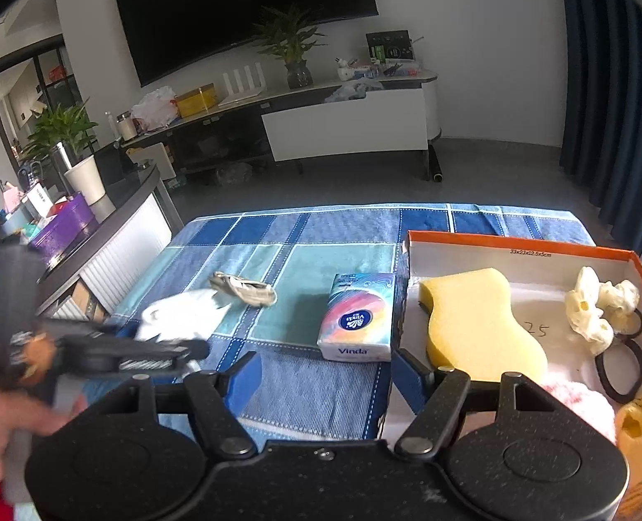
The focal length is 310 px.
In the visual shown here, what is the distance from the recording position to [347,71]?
3.378 feet

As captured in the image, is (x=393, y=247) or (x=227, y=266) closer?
(x=393, y=247)

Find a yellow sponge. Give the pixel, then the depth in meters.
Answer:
(477, 323), 0.179 meters

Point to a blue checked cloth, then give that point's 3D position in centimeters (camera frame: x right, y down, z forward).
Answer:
(307, 248), at (-1.4, -1.3, 33.9)

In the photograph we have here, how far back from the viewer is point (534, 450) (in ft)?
0.141

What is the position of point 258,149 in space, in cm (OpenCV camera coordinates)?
(-28.2, -50.3, 131.3)

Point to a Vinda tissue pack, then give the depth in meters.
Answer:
(359, 323), 0.211 meters

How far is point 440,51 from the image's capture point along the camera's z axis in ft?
3.518

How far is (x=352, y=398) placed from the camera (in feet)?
0.638

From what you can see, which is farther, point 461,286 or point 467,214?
point 467,214

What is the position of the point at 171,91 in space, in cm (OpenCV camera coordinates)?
(-78.4, -90.6, 132.1)

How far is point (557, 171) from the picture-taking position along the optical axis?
107.8 centimetres

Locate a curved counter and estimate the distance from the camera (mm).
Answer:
[117,215], 478 mm

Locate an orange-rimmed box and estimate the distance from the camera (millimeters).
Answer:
[519,242], 213 millimeters

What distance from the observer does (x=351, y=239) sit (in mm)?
337

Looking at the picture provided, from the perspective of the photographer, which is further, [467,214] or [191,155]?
[191,155]

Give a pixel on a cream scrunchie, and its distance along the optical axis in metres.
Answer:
(582, 311), 0.154 metres

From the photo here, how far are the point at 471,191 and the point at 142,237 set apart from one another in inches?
43.22

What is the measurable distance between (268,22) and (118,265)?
1.099 metres

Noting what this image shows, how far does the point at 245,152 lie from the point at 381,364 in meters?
1.351

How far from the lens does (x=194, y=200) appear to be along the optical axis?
1501mm

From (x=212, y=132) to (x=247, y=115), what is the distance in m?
0.220

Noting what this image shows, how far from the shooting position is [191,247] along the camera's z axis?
0.399 meters
